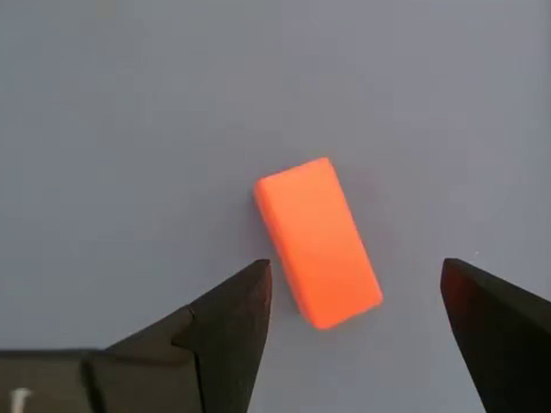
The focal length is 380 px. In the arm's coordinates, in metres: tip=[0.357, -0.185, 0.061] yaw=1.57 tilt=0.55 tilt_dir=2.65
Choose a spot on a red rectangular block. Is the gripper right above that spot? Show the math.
Red rectangular block: at (319, 243)
Where the gripper would land: (321, 270)
Gap right in the image ≈ -0.001 m
Gap up in the image ≈ 0.010 m
Image right, in the arm's axes = (cos(yaw), sin(yaw)) = (cos(1.57), sin(1.57)) = (0.001, 1.000)
Image up, in the arm's axes = (-sin(yaw), cos(yaw)) = (-1.000, 0.001)
Move = gap right · image right + gap up · image up = -0.001 · (0.001, 1.000) + 0.010 · (-1.000, 0.001) = (-0.010, -0.001) m
New position = tip + move = (0.357, -0.185) + (-0.010, -0.001) = (0.347, -0.186) m
Distance to move = √((-0.010)² + (-0.001)²) = 0.010 m
Lined up (within 0.02 m)? 0.010 < 0.02, so yes
